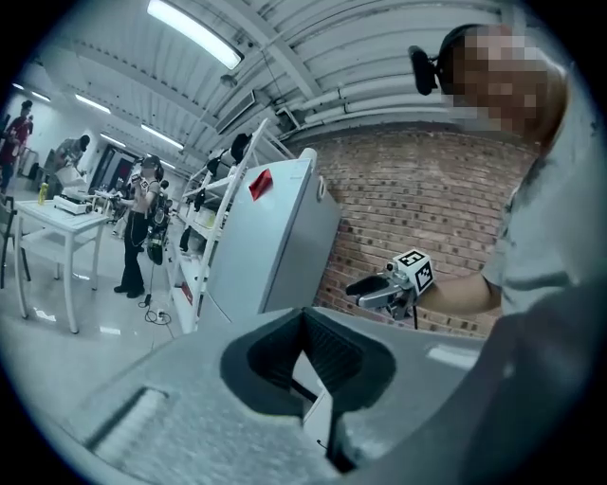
(1) Please report the distance between the lens and pixel <255, 177>. [cm] Roughly is fine. Write numbers in words.
Solution: seventy-eight centimetres
(2) What is the distance between pixel <255, 177> and pixel <377, 188>, measured point to point? [cm] Roughly is fine. Write numbers in words.
Solution: eighty-seven centimetres
(3) Is pixel <293, 297> further back in the scene than pixel <227, 151>? (yes/no)
Solution: no
(4) Of pixel <274, 242> and pixel <385, 253>, which one is farther from the camera?
Solution: pixel <385, 253>
(5) what depth is pixel <293, 141> at
[cm] Roughly is fine. Write numbers in words.
Solution: one hundred seventy-six centimetres
(6) distance camera pixel <377, 188>
[cm] Roughly is fine. Write numbers in words.
Solution: one hundred centimetres
(7) Say how far pixel <274, 242> is from pixel <227, 151>. [cm] Roughly is fine. Write numbers in words.
Solution: one hundred forty-four centimetres
